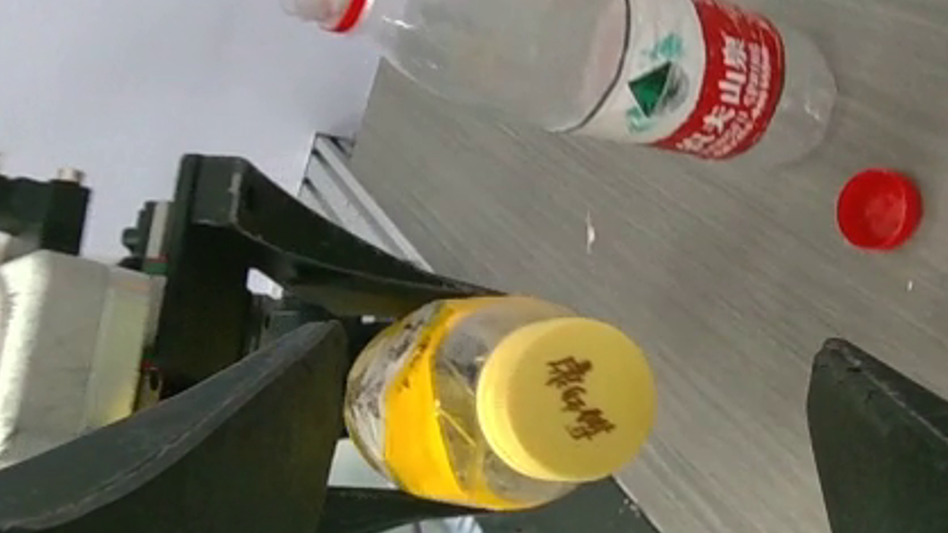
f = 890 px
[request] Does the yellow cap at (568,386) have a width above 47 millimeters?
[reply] No
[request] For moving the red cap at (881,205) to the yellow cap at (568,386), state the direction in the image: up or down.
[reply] Down
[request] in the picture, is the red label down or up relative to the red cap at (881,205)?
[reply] Up
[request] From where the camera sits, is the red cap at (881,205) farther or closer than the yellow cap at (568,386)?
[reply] Farther
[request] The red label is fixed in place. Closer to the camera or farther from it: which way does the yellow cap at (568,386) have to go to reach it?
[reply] Farther
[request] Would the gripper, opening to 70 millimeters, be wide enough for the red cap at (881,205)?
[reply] Yes
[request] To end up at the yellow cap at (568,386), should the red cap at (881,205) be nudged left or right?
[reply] Left
